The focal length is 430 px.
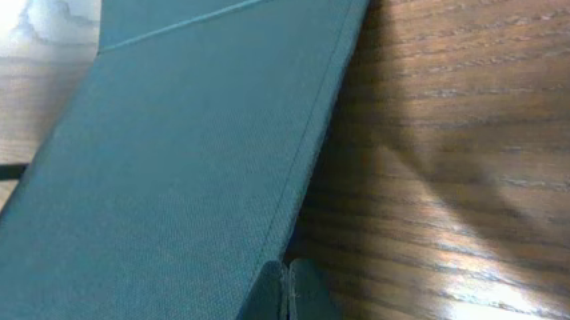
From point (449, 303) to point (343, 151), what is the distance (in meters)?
0.054

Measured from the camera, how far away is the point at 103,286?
14.2 cm

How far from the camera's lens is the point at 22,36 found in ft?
1.229

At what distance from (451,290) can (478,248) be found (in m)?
0.014

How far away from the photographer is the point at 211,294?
113 mm

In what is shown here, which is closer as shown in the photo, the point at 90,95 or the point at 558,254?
the point at 558,254

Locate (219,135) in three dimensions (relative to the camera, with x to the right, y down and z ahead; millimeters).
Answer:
(-22, -8, 143)

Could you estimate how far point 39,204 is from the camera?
0.208m

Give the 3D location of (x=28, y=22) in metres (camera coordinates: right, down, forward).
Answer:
(-0.223, -0.120, 0.365)

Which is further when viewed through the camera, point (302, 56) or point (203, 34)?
point (203, 34)

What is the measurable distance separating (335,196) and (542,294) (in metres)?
0.064

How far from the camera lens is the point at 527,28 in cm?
10.7

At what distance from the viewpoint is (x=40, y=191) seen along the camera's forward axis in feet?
0.706

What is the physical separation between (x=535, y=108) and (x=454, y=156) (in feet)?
0.077

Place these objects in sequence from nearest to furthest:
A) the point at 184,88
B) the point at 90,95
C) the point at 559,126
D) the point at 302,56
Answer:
the point at 559,126 → the point at 302,56 → the point at 184,88 → the point at 90,95

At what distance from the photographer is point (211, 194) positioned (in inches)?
5.17

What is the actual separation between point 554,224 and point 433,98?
1.74 inches

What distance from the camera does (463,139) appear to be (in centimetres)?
11.8

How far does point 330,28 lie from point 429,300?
8.6cm

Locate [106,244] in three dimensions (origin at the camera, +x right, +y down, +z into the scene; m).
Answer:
(-0.063, 0.030, 0.154)

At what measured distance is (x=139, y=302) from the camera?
12.8cm

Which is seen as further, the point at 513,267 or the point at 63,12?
the point at 63,12

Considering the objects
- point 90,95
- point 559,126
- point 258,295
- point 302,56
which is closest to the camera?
point 258,295
